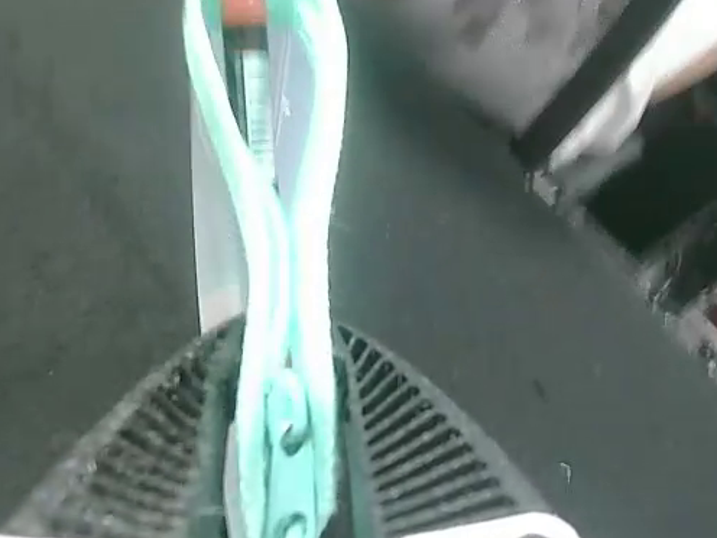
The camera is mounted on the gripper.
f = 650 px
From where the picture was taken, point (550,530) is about 0.082 m away.
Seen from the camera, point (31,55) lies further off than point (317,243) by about 0.259 m.
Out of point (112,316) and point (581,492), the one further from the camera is point (581,492).
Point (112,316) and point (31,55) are 0.180 m apart.
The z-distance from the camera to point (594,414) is 0.399 m.
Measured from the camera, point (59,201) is 0.334 m away.
